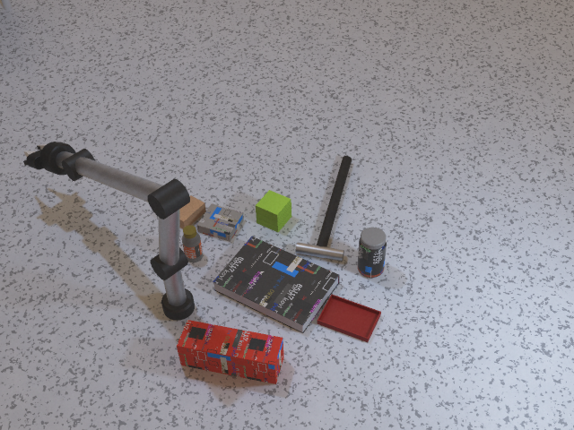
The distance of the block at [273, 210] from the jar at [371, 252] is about 1 foot.
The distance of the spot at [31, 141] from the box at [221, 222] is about 2 feet.
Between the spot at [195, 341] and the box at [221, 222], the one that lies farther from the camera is the box at [221, 222].
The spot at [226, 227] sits 6 feet from the camera.
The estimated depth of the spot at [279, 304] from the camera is 5 feet.
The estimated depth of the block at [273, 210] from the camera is 6 feet.
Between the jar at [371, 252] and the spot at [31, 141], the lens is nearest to the jar at [371, 252].
